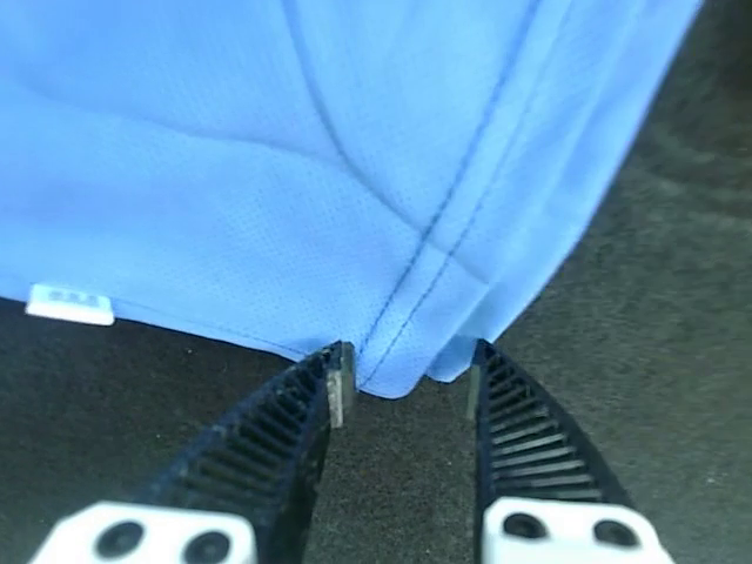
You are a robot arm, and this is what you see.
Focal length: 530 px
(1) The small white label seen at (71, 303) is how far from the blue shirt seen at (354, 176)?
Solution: Just about 3.0 inches.
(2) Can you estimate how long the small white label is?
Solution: Roughly 0.8 inches at its longest.
